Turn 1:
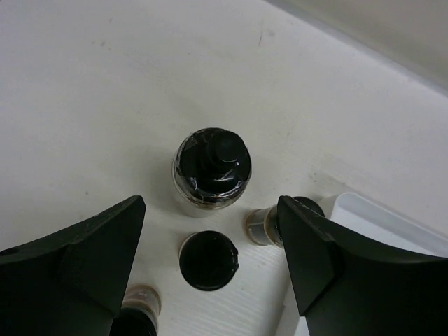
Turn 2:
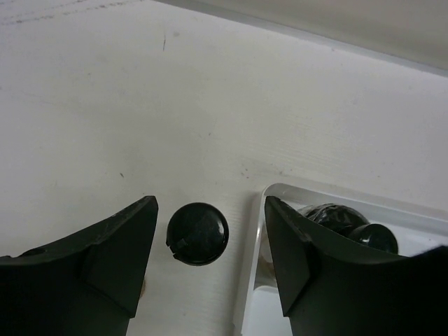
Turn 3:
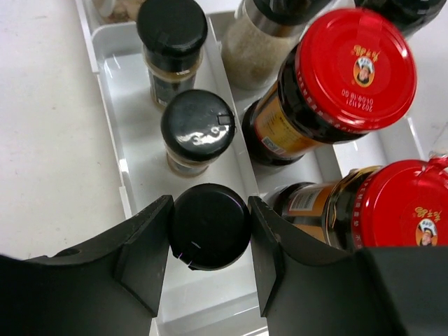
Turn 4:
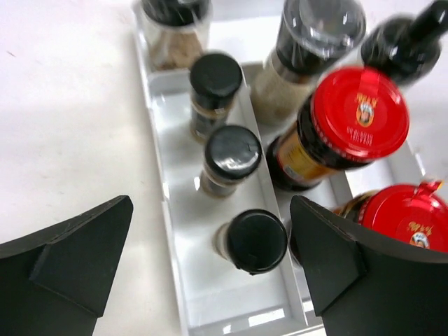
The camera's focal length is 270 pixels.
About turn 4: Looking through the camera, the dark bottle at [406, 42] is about 0.21 m away.
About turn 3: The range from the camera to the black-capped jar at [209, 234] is 0.12 m.
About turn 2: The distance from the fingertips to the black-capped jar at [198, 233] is 0.04 m.
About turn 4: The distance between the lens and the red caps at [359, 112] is 0.17 m.
